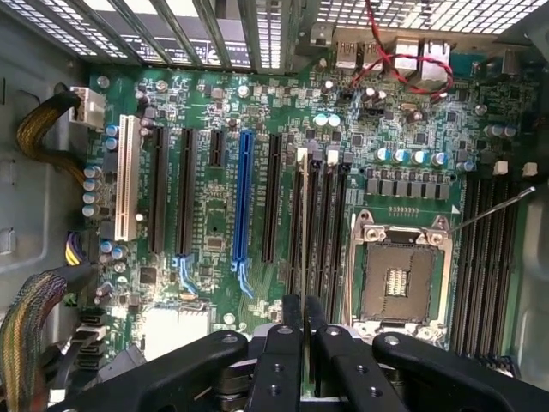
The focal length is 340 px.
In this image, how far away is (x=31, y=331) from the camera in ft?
0.542

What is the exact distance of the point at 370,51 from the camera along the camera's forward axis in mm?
220

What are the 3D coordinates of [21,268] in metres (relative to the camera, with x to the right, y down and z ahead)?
(-0.148, 0.034, 0.196)

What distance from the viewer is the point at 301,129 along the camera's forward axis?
0.238m

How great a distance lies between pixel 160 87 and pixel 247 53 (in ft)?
0.229

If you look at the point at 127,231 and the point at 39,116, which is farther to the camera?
the point at 127,231

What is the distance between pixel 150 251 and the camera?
233mm

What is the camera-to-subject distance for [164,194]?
23.6cm

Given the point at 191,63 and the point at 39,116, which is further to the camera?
the point at 191,63

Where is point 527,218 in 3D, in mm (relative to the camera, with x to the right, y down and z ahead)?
(186, 6, 244)

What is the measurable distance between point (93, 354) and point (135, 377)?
0.637ft

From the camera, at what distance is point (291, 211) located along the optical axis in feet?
0.794

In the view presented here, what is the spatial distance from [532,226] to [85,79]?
33.6 centimetres

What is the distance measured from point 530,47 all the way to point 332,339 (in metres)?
0.228

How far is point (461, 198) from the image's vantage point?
0.243 metres

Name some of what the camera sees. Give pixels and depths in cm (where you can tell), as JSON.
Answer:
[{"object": "blue socket", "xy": [244, 197], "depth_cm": 23.1}, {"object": "ram", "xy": [304, 215]}, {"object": "square silver chip holder", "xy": [401, 280], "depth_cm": 24.5}, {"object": "big green board", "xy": [403, 112], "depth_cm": 23.8}]

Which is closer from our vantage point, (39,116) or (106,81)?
(39,116)

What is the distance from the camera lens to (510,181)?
23.9 cm
